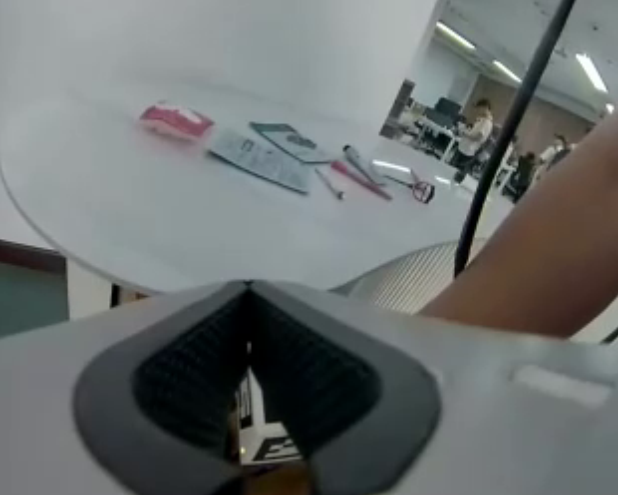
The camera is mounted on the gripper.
> farther from camera: pixel (162, 290) or pixel (425, 96)?
Pixel (425, 96).
> How far is pixel (529, 138) from where the picture was taken?
4.8 m.
> Distance from pixel (529, 138) to pixel (86, 68)?
6.4 m.
> Which one's nearer, pixel (86, 68) or pixel (401, 116)?
Pixel (86, 68).
> Does the gap between the lens and pixel (413, 128) exceed 3 m? Answer yes or no.
Yes.
> How far does pixel (507, 72) lie from the point of view of this shot?
4.3 m.
